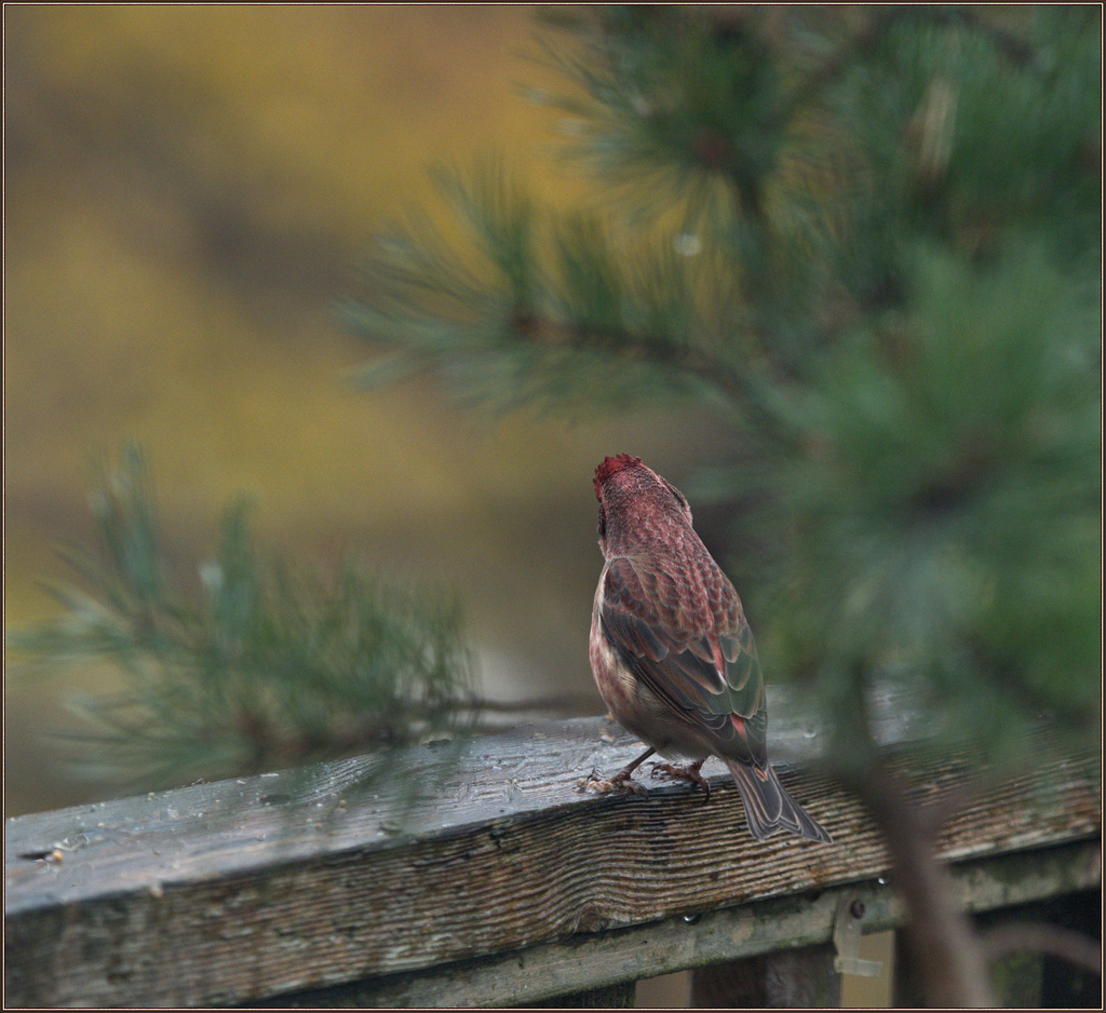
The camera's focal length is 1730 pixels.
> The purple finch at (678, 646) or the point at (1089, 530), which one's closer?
the point at (1089, 530)
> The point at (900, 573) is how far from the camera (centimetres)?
roughly 41.2 centimetres
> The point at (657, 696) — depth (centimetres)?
roughly 58.1 centimetres
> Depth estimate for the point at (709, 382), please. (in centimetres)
roughly 53.9 centimetres
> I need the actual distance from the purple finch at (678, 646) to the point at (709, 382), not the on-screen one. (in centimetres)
roughly 9.5 centimetres
